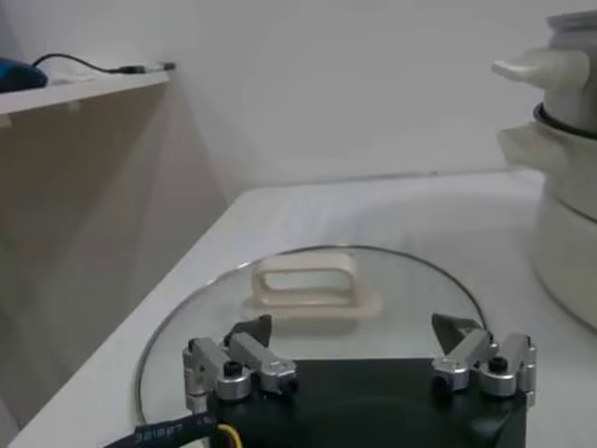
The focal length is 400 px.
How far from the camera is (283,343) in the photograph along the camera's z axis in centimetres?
33.1

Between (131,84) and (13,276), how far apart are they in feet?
1.907

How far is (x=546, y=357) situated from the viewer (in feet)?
0.889

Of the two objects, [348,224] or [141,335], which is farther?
[348,224]

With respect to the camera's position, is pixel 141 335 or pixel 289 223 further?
pixel 289 223

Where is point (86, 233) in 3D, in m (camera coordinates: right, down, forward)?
(-0.415, 0.018, 0.821)

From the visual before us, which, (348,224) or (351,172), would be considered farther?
(351,172)

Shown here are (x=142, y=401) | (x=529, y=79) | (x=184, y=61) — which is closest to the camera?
(x=529, y=79)

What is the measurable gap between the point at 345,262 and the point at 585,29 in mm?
217

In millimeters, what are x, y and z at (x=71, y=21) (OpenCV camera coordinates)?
(-368, -329, 680)

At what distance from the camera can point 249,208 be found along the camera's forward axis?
2.059ft

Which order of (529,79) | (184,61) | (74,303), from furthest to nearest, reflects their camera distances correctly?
(74,303)
(184,61)
(529,79)

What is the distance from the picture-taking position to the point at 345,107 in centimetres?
63.8

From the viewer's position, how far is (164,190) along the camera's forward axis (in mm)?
755

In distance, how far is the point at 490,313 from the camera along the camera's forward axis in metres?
0.324

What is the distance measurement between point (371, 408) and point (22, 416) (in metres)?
1.287

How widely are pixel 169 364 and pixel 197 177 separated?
17.95 inches

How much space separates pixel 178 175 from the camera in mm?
740

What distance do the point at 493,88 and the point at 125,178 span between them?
2.117 feet

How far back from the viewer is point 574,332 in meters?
0.286

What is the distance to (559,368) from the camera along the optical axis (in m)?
0.261

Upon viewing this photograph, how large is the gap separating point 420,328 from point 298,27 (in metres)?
0.488

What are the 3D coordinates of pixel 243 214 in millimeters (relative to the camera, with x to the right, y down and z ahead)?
(-80, -13, 609)
